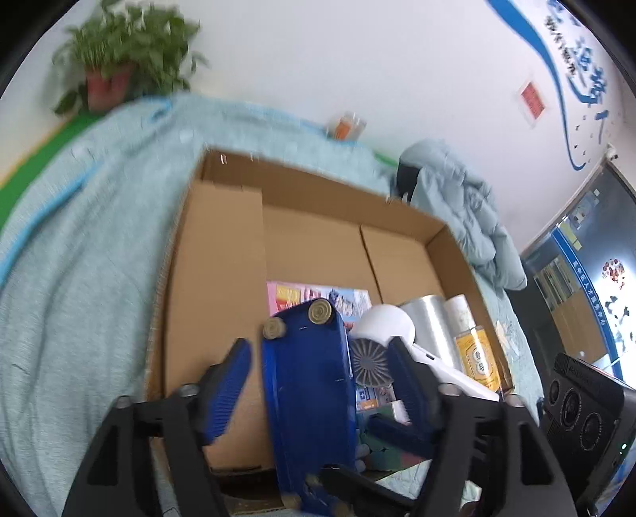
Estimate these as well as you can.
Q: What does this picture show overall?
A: A black gripper with blue pads reaches towards an open cardboard box of assorted items, including a blue object with round tan ends, a white hair dryer and a silver cylinder, on a pale teal blanket with a potted plant behind.
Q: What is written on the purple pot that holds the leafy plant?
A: The plant's pot is not purple but a reddish terracotta colour, and no writing can be made out on it.
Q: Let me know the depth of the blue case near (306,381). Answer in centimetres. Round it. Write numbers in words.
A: fourteen centimetres
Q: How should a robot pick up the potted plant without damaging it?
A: Grip it gently by its pot and keep it upright, avoiding the leaves.
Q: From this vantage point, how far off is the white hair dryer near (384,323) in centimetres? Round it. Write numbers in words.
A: nineteen centimetres
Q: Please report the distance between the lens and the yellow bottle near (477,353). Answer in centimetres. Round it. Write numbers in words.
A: twenty-four centimetres
